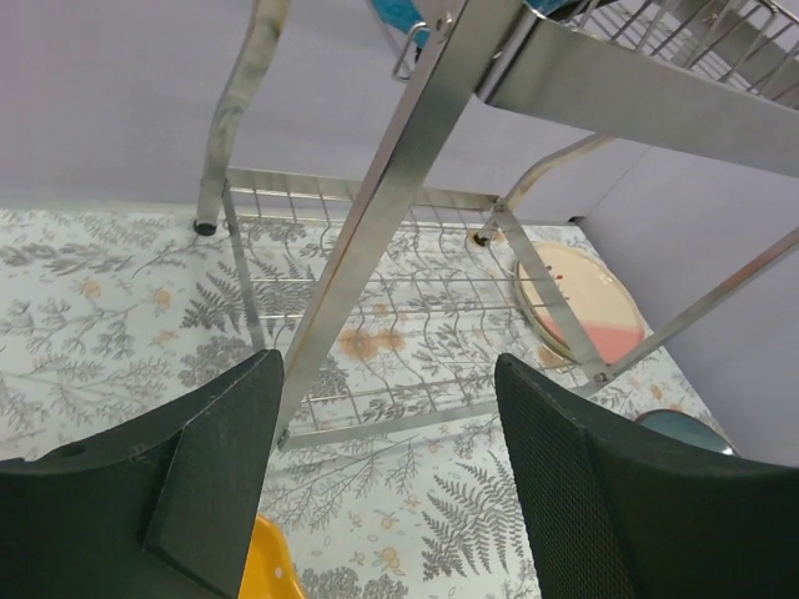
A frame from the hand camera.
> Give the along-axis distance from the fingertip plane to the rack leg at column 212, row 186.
~30.4 cm
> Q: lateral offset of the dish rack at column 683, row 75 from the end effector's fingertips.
10.7 cm to the right
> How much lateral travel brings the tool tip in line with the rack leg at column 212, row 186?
17.0 cm to the left
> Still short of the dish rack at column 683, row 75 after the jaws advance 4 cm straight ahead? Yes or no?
yes
